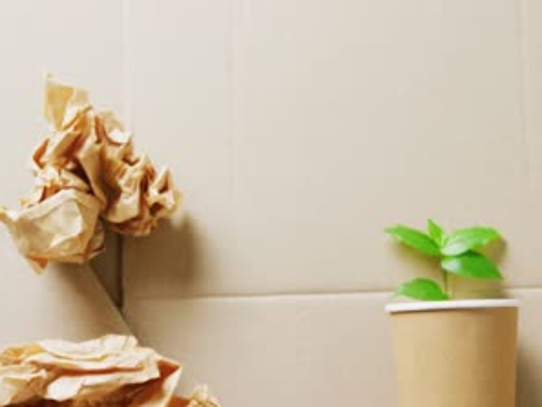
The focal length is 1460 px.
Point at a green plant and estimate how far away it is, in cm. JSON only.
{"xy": [448, 256], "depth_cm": 103.8}
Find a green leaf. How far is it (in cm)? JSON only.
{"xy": [471, 265], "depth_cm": 102.9}
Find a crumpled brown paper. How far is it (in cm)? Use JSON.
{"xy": [92, 400], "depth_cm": 97.9}
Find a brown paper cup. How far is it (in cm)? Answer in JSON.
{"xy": [457, 380], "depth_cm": 96.4}
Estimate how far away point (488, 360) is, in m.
0.970
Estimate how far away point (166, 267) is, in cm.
105.2
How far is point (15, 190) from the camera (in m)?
1.051
